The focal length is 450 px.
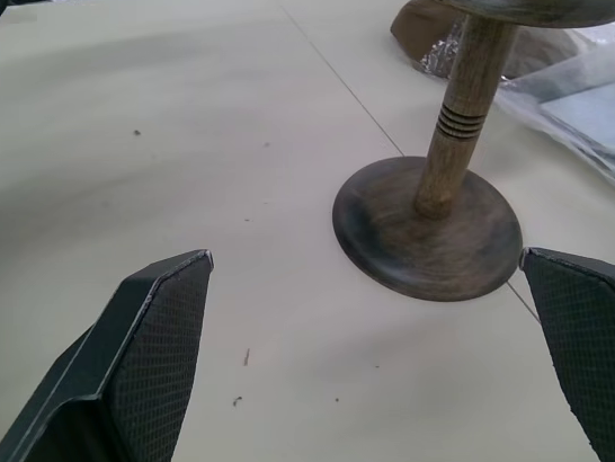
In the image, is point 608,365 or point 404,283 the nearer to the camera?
point 608,365

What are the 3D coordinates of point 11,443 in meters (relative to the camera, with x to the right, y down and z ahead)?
(-0.036, 0.026, 0.052)

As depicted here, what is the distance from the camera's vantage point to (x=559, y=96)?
456 millimetres

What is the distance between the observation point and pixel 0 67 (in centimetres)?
50.1

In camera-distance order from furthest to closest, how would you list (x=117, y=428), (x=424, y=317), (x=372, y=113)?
(x=372, y=113) > (x=424, y=317) > (x=117, y=428)

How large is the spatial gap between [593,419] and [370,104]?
430mm

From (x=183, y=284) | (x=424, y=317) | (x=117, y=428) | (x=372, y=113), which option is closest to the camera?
(x=117, y=428)

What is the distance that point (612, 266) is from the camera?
3.15 inches

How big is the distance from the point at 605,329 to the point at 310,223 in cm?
28.7

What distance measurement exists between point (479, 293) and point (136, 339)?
28.5 centimetres

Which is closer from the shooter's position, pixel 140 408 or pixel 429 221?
pixel 140 408

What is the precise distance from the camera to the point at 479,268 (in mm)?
321

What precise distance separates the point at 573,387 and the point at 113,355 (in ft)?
0.265

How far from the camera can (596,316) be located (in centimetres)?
7.6

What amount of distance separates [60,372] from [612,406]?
0.085 meters

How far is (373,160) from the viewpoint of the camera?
41.0cm

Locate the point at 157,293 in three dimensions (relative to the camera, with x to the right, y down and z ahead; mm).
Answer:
(-25, 10, 72)

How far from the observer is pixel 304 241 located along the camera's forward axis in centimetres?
34.3

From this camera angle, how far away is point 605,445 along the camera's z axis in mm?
73

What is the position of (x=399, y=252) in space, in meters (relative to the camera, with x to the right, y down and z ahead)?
(0.066, 0.016, 0.320)

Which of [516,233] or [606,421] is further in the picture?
[516,233]

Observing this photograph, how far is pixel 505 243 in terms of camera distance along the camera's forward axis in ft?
1.106

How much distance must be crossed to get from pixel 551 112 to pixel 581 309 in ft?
1.380
